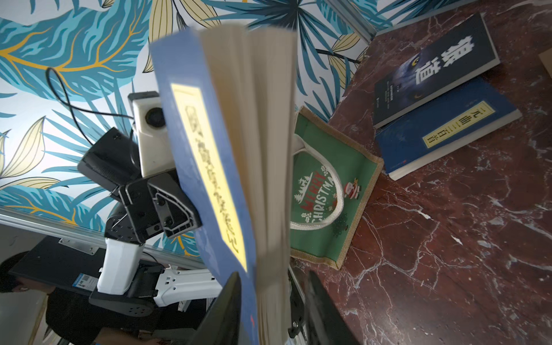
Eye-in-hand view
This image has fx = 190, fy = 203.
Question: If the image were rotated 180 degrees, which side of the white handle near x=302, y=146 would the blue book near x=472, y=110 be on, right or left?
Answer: left

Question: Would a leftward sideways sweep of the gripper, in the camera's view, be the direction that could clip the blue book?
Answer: no

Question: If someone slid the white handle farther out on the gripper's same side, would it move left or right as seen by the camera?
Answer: right

